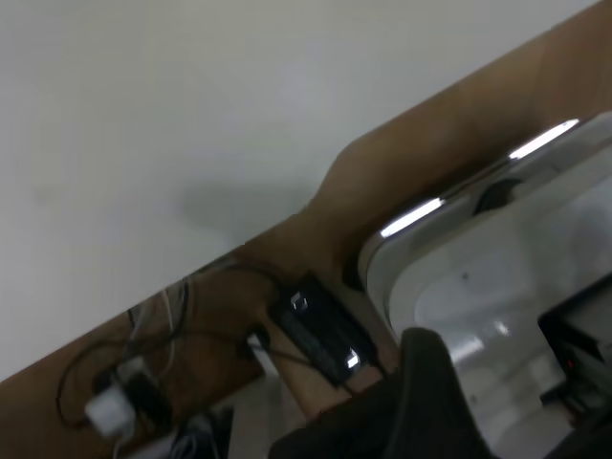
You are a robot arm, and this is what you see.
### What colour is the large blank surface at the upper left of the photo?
It is a pale greyish white.

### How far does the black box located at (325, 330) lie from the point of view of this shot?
1331 millimeters

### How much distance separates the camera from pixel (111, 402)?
1199 millimeters

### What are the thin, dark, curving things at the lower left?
Cables

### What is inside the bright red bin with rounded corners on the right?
The bin is not red; it's pale grey or white.

